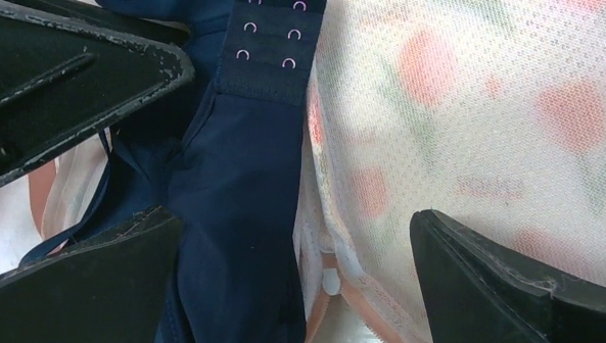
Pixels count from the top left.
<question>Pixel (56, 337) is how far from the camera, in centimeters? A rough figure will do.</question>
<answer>~8 cm</answer>
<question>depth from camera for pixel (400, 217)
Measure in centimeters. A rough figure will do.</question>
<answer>~17 cm</answer>
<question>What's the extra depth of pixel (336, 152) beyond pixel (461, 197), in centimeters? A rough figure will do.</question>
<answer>~3 cm</answer>
